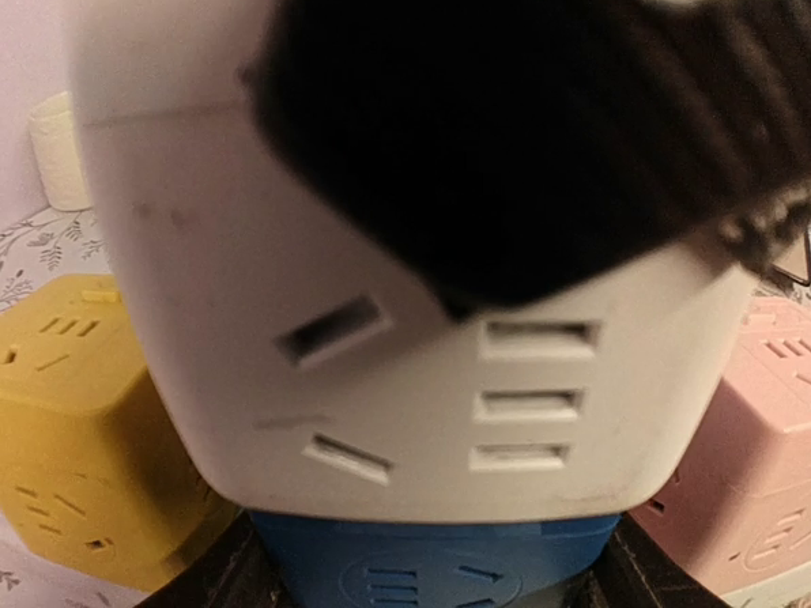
Question: If the image were rotated 180 degrees in its own plane, which side of the yellow cube seen at (104, 495) would the pink cube seen at (772, 475) be on, left or right?
Answer: Left

Question: Which direction, right or left, should a viewer glance to move from the blue block seen at (336, 563) over to the yellow cube seen at (104, 495) in this picture?
Answer: Left

Question: Which side of the blue block seen at (336, 563), left or right, should a spoon go if it must sit between the blue block seen at (336, 563) and the pink cube seen at (772, 475) in the picture?
Answer: Right

